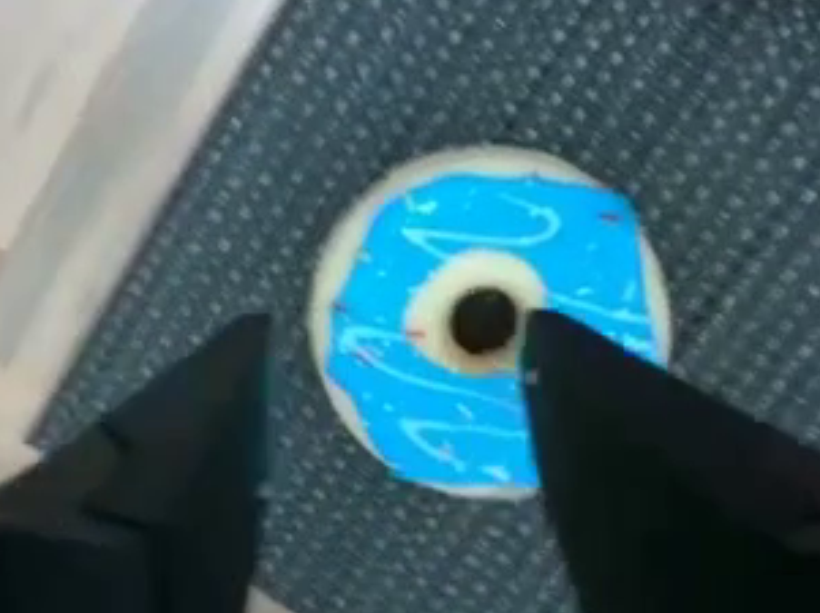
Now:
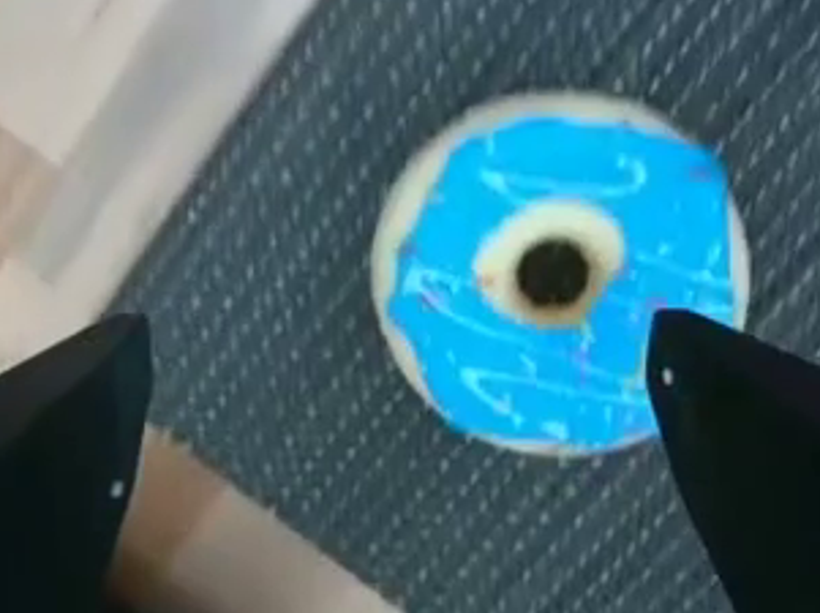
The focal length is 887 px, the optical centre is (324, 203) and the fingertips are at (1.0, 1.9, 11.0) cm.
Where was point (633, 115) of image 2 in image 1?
[547, 164]
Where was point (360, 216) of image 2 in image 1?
[297, 278]
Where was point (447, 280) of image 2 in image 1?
[379, 335]
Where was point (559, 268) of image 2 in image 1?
[495, 316]
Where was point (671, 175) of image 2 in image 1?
[584, 220]
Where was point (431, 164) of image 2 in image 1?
[358, 225]
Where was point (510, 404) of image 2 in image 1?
[451, 452]
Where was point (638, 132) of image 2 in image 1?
[552, 179]
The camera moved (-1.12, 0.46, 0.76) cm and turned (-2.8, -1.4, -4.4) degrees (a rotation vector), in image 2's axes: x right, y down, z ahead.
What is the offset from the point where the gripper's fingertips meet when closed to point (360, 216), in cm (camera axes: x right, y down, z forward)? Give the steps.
In image 1: (297, 278)
Lens distortion: small
Corrected for the turn = (297, 278) rotated by (2.8, 1.4, 4.4) degrees = (315, 233)
Shift in x = 315 - 360 = -45 px
Pixels from centre = 315 - 324 = -9 px
Depth = (focal length * move right - pixels from centre * move ahead) / shift = (887 * (-1.12) - (-9) * 0.76) / (-45) = (-993.44 - (-6.84)) / (-45) = -986.6 / (-45) = 21.9 cm
Right of the camera = (x - centre x) * depth / focal length = (360 - 324) * 21.9 / 887 = 0.9 cm
Down from the camera = (y - centre y) * depth / focal length = (216 - 203) * 21.9 / 887 = 0.3 cm
Offset = (right, down, depth) - fingertips = (0.9, 0.3, 21.9) - (1.0, 1.9, 11.0) = (-0.1, -1.6, 10.9) cm
Between the fingers? no
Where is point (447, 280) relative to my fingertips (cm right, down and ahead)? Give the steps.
In image 1: (379, 335)
Lens distortion: small
Corrected for the turn = (379, 335) rotated by (2.8, 1.4, 4.4) degrees = (392, 296)
Shift in x = 392 - 447 = -55 px
Pixels from centre = 392 - 324 = 68 px
Depth = (focal length * move right - pixels from centre * move ahead) / shift = (887 * (-1.12) - 68 * 0.76) / (-55) = (-993.44 - 51.68) / (-55) = -1045.12 / (-55) = 19.0 cm
Right of the camera = (x - centre x) * depth / focal length = (447 - 324) * 19.0 / 887 = 2.6 cm
Down from the camera = (y - centre y) * depth / focal length = (280 - 203) * 19.0 / 887 = 1.6 cm
Offset = (right, down, depth) - fingertips = (2.6, 1.6, 19.0) - (1.0, 1.9, 11.0) = (1.6, -0.3, 8.0) cm
Between the fingers? no
